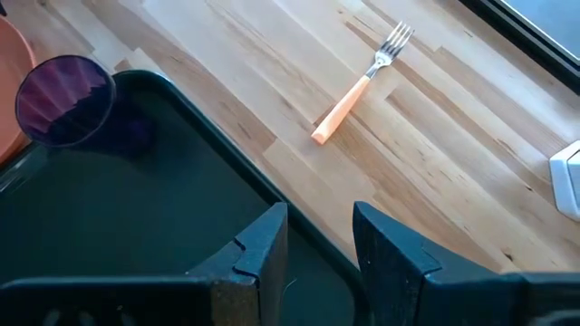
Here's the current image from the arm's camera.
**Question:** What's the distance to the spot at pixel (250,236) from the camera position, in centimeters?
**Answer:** 7.6

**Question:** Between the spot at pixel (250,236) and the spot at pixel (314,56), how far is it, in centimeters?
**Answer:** 36.7

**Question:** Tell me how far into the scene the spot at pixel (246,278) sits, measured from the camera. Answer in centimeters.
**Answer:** 5.5

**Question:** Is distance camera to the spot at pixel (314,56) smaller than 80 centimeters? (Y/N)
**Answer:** Y

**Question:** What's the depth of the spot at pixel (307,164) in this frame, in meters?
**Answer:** 0.375

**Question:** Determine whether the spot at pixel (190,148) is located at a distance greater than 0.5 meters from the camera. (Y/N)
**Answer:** N

